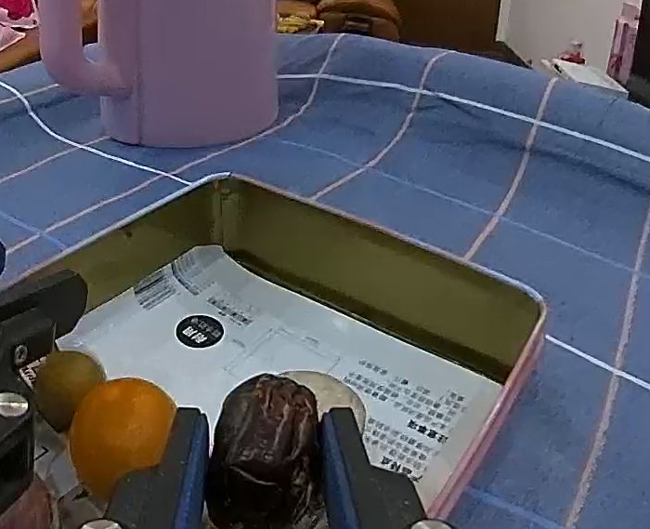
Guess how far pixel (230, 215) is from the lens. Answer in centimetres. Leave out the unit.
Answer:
25.2
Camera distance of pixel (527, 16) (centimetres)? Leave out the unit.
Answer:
351.5
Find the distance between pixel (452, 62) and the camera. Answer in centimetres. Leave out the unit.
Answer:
40.0
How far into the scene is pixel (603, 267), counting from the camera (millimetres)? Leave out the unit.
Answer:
291
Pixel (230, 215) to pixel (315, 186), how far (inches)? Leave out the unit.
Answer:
3.7
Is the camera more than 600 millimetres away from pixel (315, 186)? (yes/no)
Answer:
No.
